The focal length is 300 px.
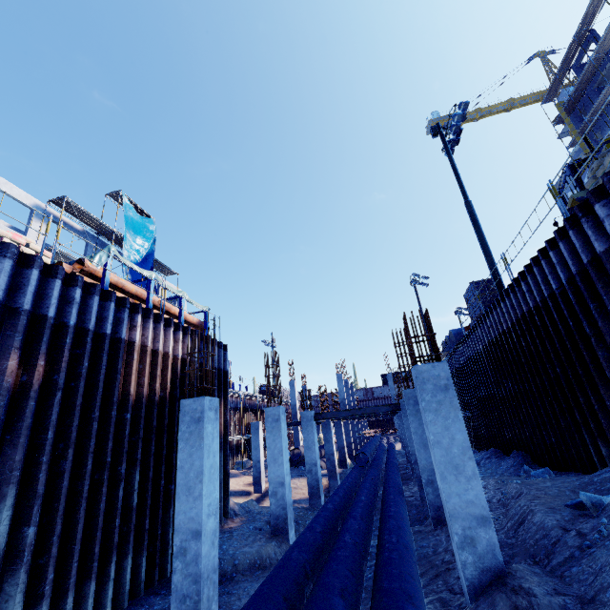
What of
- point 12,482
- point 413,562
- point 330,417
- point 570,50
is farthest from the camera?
point 570,50

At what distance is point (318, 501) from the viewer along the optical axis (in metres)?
14.2

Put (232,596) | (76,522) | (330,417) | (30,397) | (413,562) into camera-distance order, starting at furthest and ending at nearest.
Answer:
1. (330,417)
2. (232,596)
3. (76,522)
4. (30,397)
5. (413,562)

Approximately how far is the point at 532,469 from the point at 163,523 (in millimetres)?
12731

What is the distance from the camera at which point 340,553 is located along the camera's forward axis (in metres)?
4.98

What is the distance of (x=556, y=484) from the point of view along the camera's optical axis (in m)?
7.70

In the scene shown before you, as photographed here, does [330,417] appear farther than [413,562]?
Yes

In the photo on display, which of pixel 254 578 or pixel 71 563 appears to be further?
pixel 254 578

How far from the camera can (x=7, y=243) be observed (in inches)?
241

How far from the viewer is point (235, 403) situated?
30.9 metres

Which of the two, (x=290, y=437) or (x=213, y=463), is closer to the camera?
(x=213, y=463)

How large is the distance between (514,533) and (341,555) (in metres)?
3.97

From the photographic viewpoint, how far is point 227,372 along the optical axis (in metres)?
13.8

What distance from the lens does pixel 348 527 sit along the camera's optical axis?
618 cm

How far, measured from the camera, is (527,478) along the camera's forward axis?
9.37 metres

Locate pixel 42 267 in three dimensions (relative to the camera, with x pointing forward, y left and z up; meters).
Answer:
(6.79, 5.84, 0.84)

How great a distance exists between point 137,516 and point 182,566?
3252mm

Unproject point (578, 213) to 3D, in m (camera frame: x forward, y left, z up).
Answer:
(7.01, -6.27, 2.09)

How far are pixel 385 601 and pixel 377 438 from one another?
26588mm

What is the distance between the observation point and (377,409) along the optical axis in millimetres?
15172

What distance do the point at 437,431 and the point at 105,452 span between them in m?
7.48

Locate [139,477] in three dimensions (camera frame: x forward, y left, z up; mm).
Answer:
(8258, 4477, -4658)

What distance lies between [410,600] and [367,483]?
747cm
